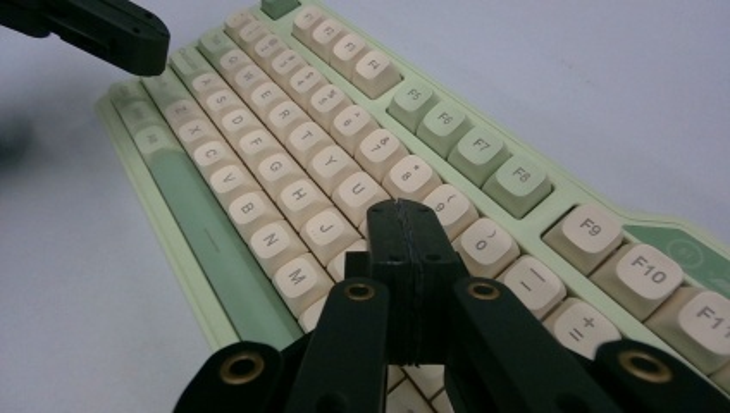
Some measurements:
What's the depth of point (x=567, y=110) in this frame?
About 19.5 cm from the camera.

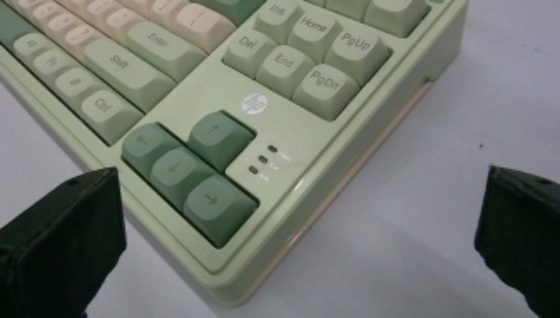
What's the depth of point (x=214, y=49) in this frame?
About 15.5 cm from the camera.

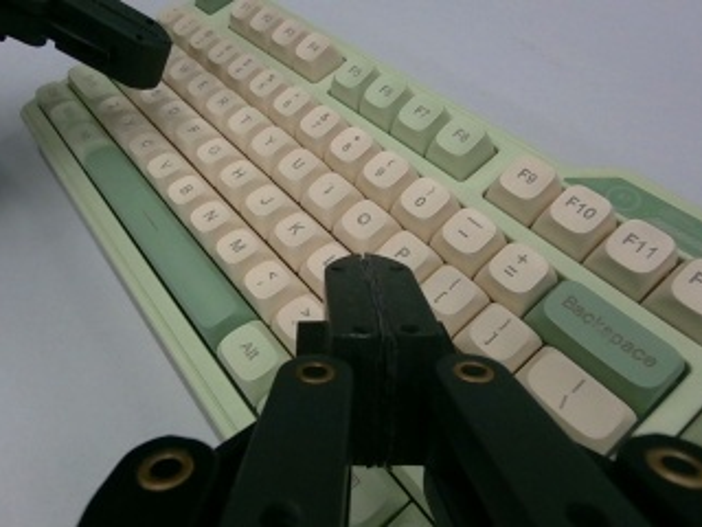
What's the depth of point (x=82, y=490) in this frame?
About 15.1 cm from the camera.

